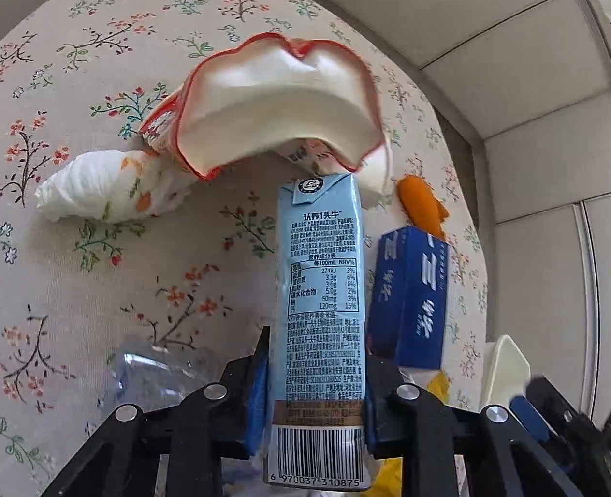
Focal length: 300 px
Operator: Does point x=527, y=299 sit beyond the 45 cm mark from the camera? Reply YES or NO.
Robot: YES
